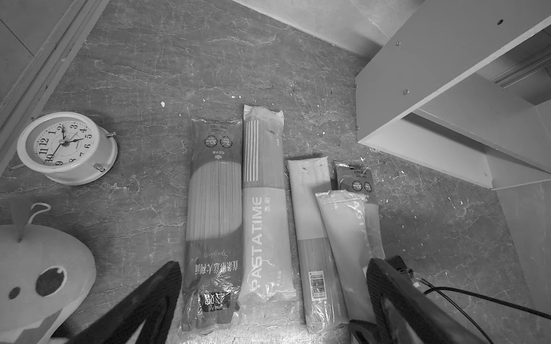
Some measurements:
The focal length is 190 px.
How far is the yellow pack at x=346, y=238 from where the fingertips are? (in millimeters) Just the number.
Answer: 268
